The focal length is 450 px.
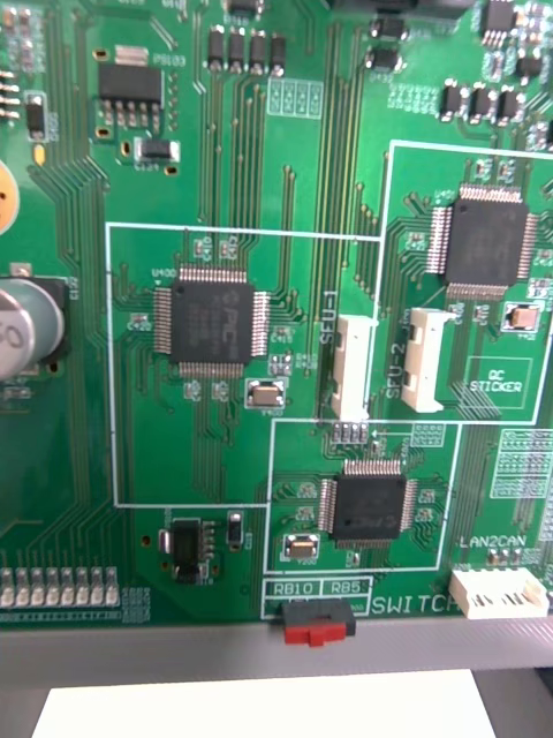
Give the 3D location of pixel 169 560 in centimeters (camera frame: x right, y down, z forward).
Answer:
(-1.4, 2.7, 6.3)

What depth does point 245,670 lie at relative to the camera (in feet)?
0.227

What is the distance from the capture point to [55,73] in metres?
0.048

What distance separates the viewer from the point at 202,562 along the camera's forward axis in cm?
6.4

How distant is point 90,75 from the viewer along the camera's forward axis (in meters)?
0.048

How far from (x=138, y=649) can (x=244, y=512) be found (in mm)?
27

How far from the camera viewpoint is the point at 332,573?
6.6 cm

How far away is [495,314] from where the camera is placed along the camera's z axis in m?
0.059

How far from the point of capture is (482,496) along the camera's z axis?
65 mm

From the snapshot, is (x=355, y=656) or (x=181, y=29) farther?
(x=355, y=656)

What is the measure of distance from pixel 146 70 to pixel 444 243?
0.039 m

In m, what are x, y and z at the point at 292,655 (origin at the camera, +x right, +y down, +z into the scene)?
(0.003, 0.044, 0.069)

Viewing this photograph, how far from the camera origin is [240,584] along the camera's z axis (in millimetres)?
65

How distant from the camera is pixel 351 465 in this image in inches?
2.44

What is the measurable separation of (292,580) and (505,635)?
37 mm

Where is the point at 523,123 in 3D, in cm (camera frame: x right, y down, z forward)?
(3.0, -2.9, 5.3)

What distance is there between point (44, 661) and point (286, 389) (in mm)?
54

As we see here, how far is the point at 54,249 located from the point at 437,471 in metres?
0.057
